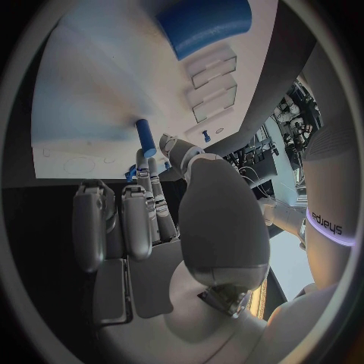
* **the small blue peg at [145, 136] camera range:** 11.7cm
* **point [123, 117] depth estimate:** 10.8cm
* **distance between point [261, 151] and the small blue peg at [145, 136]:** 170.8cm
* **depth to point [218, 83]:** 9.5cm
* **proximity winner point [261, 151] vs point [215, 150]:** Point [215, 150]
